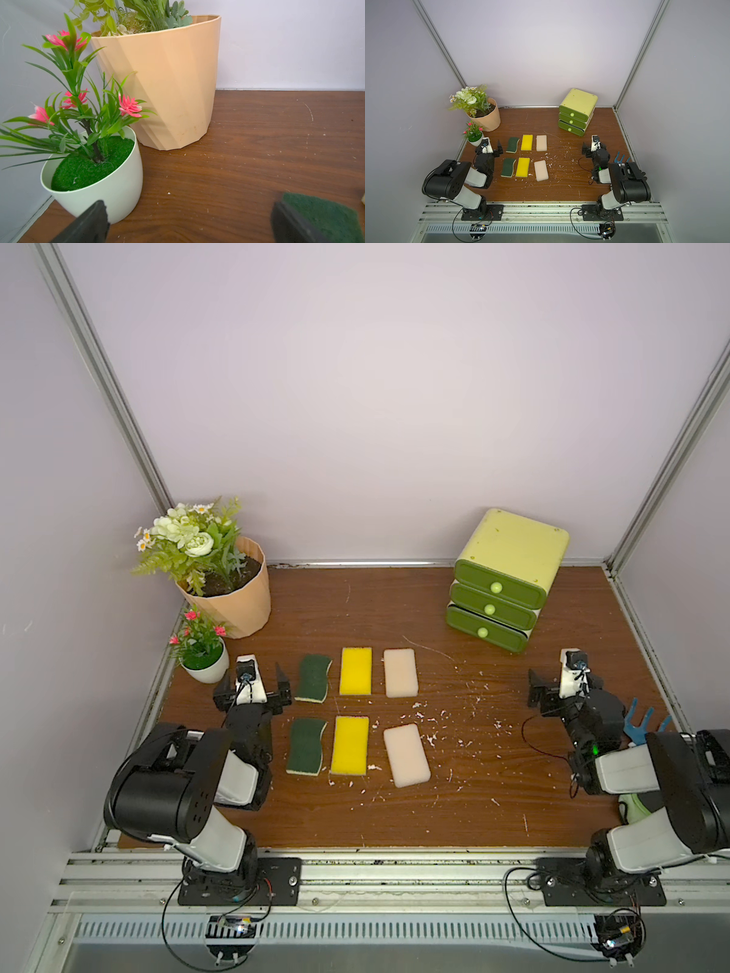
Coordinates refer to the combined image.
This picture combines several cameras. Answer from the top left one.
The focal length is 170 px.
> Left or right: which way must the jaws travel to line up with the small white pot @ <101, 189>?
Left.
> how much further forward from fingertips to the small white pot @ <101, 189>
~5.1 centimeters.
